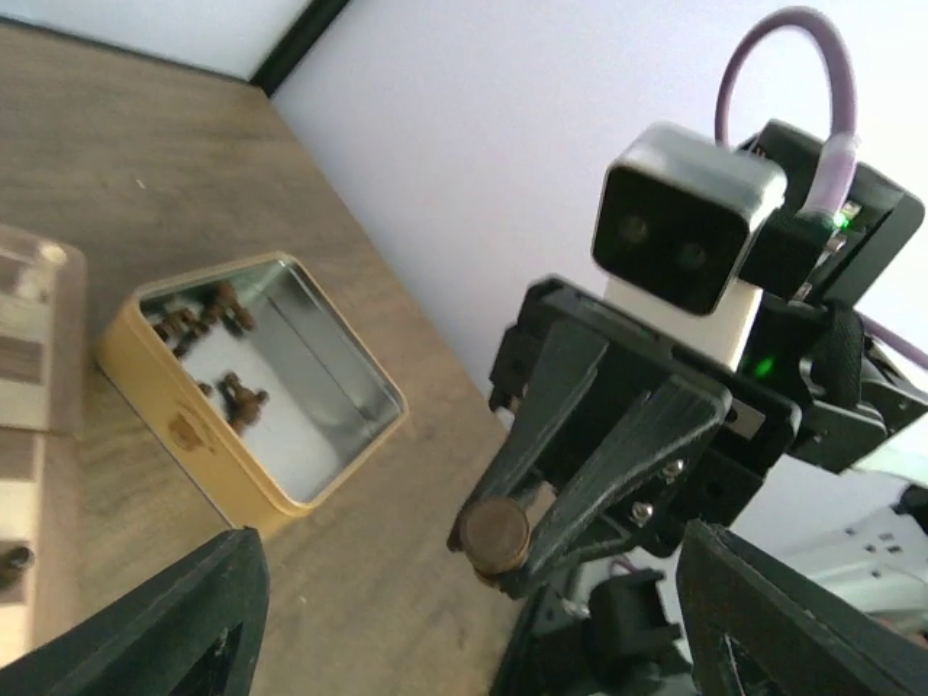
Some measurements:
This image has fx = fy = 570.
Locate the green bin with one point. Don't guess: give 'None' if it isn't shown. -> None
Determine if the end effector, advanced 10 centimetres along its pointing direction, would still be short of the tin located at (174,421). Yes or no? Don't guess: give 'None' if it isn't shown. -> yes
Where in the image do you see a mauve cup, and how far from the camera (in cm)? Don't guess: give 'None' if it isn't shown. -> None
